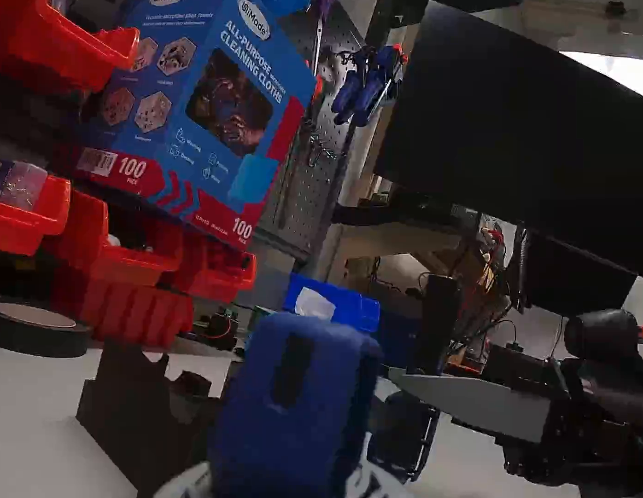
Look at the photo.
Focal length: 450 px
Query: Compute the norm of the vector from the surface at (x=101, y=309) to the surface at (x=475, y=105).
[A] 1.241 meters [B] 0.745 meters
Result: B
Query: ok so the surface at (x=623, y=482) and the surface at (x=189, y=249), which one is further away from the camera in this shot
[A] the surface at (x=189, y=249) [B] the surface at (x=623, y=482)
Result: A
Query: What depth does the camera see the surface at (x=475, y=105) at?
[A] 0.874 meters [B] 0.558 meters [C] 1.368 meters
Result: A
